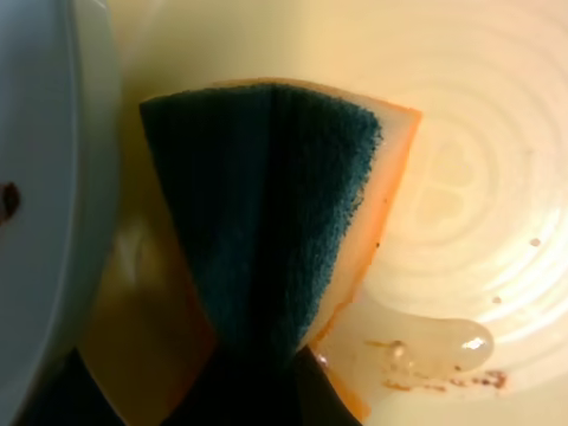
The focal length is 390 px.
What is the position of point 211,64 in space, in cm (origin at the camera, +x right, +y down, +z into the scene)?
(-1.9, -4.0, 10.1)

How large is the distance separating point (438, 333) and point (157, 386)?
7.7cm

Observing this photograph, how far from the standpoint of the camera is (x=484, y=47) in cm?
9.3

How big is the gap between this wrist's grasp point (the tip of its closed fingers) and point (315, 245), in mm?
36

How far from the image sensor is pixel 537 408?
0.10 meters

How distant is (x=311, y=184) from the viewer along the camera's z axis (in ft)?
0.25

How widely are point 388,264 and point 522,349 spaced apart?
0.125ft

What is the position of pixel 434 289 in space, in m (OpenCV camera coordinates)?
(0.038, 0.019, 0.099)

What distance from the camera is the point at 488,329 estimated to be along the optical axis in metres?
0.10

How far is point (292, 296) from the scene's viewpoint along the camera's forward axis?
2.99 inches

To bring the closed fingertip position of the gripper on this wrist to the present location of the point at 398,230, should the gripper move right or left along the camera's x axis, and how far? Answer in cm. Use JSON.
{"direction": "right", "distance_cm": 3.5}

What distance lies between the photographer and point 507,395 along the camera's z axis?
0.10m

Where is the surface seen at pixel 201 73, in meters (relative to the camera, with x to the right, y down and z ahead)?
(-0.022, -0.037, 0.102)

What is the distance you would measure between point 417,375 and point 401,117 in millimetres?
66

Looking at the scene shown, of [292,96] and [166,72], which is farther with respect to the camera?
[166,72]

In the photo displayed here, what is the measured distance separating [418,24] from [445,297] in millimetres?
67

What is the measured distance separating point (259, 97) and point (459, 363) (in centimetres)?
8.2

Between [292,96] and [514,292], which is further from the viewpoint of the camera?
[514,292]

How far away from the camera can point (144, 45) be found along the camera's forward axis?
4.07 inches

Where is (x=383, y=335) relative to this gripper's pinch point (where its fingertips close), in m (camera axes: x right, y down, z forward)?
(0.033, -0.002, 0.006)

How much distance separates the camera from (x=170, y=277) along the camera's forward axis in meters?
0.10

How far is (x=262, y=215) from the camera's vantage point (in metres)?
0.08

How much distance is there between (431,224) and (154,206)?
0.239 ft

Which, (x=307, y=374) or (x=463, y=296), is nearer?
(x=307, y=374)
